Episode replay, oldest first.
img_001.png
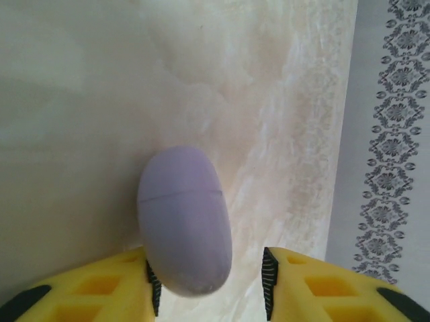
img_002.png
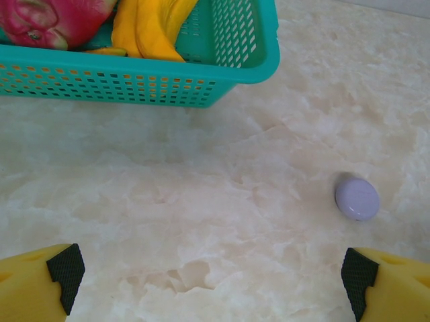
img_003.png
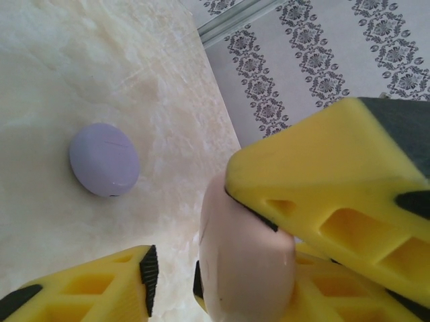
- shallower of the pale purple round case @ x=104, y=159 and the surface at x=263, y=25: The pale purple round case @ x=104, y=159
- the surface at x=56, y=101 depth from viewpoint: 16.8cm
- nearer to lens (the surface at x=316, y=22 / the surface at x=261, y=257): The surface at x=261, y=257
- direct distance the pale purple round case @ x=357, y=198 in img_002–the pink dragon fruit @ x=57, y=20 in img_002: 34.9cm
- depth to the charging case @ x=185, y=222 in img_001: 7.0cm
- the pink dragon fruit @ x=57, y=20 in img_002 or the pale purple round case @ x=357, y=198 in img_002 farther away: The pale purple round case
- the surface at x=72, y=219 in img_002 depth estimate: 24.5cm
